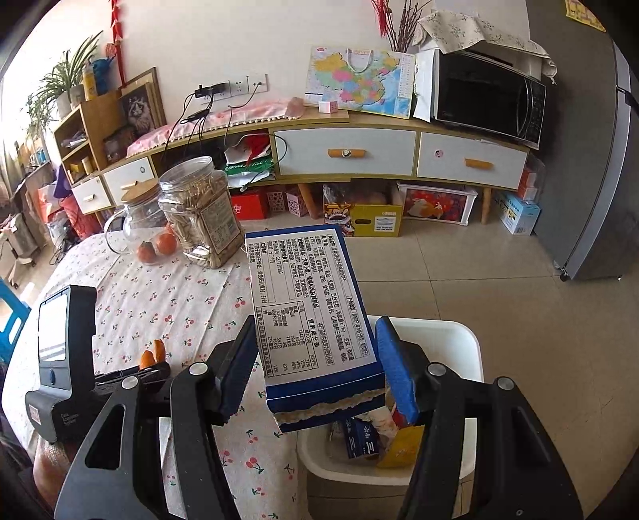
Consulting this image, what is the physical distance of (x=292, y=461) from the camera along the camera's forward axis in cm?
17.1

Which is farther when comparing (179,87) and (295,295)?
(179,87)

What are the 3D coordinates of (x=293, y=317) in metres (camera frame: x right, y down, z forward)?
(-0.013, 0.027, 0.116)

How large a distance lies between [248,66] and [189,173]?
2.879 ft

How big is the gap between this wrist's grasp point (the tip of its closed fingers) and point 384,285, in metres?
0.62

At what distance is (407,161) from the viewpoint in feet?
2.48

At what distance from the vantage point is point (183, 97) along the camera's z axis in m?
0.85

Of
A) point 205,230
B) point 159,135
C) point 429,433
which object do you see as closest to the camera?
point 429,433

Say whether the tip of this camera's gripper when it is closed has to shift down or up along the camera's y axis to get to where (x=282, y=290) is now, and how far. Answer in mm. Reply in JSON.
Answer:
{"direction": "up", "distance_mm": 22}

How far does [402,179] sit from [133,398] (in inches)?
35.46

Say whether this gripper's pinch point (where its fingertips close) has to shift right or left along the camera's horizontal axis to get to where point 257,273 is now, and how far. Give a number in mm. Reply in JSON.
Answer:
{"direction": "left", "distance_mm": 33}

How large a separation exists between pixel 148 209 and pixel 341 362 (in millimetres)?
394

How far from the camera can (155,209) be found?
0.34m

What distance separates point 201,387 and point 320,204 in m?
0.93

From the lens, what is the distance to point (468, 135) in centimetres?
64.3

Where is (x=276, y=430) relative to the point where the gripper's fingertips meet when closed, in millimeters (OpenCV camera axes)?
(-41, 122, 61)

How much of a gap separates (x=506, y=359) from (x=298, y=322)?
673mm

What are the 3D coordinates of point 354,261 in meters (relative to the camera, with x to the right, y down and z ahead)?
(0.112, 0.000, 0.803)

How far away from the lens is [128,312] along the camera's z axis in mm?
296

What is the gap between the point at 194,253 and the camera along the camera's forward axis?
345mm

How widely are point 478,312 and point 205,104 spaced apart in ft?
4.39

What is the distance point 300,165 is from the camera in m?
0.81

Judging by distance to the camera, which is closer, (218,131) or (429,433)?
(429,433)

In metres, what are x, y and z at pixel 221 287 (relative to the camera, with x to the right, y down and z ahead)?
(-0.136, 0.037, 0.320)

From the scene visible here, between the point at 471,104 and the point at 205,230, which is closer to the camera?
the point at 205,230

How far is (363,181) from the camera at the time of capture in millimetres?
999

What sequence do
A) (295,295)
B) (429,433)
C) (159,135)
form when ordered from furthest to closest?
(159,135), (295,295), (429,433)
